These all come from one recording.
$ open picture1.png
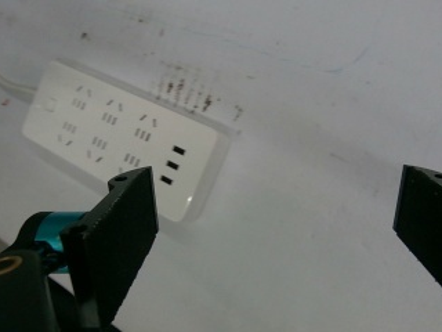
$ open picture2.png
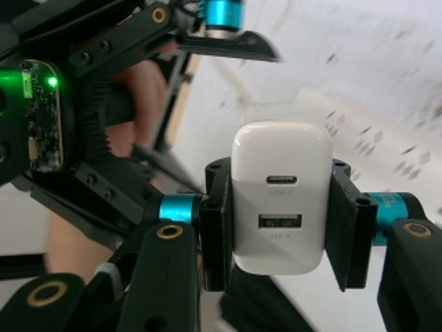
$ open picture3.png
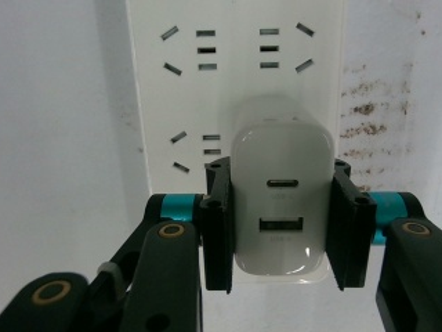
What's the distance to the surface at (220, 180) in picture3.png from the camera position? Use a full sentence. From where the picture was taken, the surface at (220, 180) in picture3.png is about 0.093m away.
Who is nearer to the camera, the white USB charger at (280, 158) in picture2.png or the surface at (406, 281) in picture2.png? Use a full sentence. The white USB charger at (280, 158) in picture2.png and the surface at (406, 281) in picture2.png differ in depth, and the closer of them is the surface at (406, 281) in picture2.png.
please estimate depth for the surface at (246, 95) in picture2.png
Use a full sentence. From the lens, the surface at (246, 95) in picture2.png is about 0.440m away.
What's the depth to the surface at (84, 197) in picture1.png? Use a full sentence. The z-distance from the camera to the surface at (84, 197) in picture1.png is 0.331m.
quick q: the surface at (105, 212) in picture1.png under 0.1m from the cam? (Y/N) Y.
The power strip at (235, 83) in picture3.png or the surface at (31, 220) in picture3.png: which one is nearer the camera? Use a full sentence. Between the power strip at (235, 83) in picture3.png and the surface at (31, 220) in picture3.png, the one closer to the camera is the power strip at (235, 83) in picture3.png.
